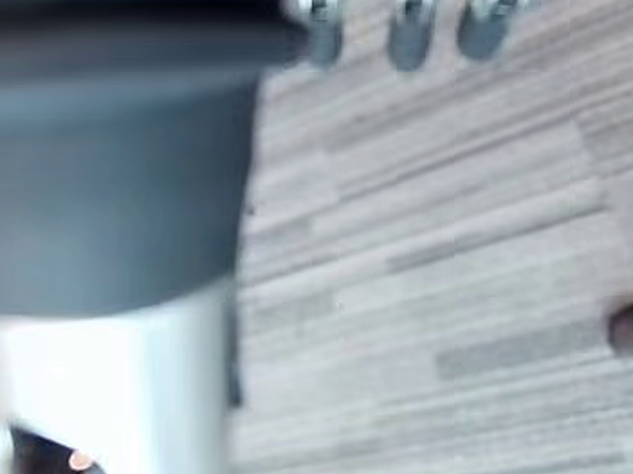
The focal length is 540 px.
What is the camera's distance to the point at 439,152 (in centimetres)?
57.4

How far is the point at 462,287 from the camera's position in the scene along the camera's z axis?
56.5 centimetres

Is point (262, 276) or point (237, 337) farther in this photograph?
point (262, 276)

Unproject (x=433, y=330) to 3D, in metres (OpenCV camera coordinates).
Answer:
(0.122, 0.096, 0.578)

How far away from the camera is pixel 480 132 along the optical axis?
1.823ft

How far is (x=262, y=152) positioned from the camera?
67.3 cm

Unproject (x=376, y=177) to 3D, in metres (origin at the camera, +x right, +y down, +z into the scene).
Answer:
(0.067, -0.067, 0.606)

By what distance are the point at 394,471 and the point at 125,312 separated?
1.942ft

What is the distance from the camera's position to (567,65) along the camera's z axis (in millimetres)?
520

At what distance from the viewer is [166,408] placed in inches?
2.67

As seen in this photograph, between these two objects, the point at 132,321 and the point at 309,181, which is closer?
the point at 132,321

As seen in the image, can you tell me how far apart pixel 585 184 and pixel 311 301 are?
0.317 metres

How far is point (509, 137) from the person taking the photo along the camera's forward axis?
0.544 meters

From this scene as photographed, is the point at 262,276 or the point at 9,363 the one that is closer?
the point at 9,363

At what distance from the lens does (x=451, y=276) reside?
569 millimetres

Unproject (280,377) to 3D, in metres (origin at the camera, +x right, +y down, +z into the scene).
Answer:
(-0.042, 0.162, 0.657)

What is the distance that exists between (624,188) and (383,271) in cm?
25.0

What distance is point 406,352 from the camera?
590 millimetres

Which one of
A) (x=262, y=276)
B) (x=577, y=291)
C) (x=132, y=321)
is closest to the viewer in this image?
(x=132, y=321)

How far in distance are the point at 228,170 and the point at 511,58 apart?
0.554m

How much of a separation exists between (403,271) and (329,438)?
0.670 ft

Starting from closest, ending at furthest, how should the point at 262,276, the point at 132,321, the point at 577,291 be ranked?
the point at 132,321 → the point at 577,291 → the point at 262,276
